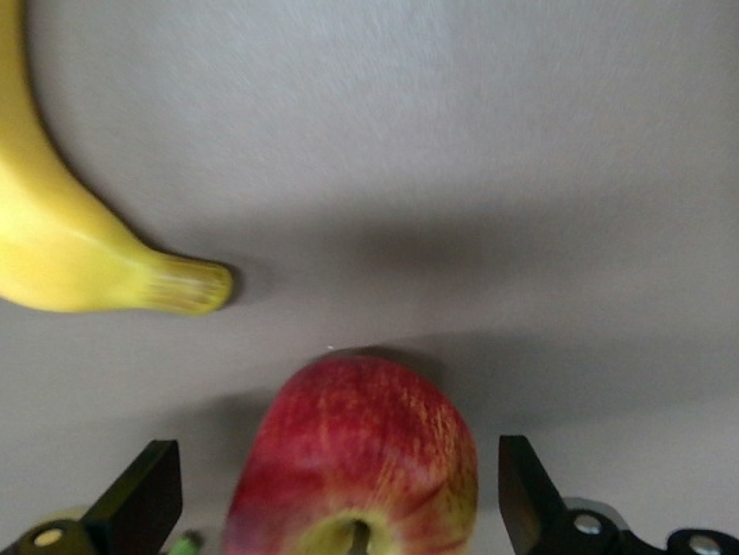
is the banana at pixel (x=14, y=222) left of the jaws Yes.
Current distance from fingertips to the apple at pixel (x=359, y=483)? 37 mm.
